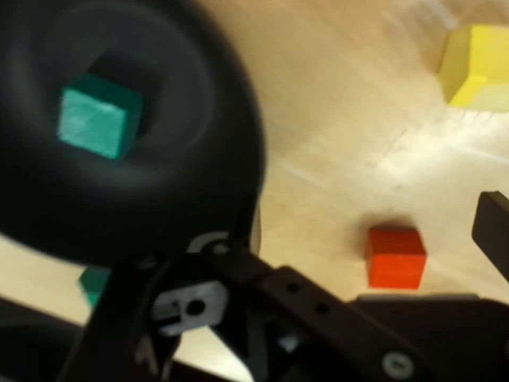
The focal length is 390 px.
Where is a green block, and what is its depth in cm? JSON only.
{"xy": [100, 117], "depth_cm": 20.3}
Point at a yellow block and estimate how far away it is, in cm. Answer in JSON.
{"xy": [498, 65], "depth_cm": 17.8}
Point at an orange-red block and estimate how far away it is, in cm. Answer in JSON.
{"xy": [397, 253], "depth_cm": 26.7}
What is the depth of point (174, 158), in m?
0.244
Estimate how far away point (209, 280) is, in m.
0.109
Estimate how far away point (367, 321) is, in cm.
7.6
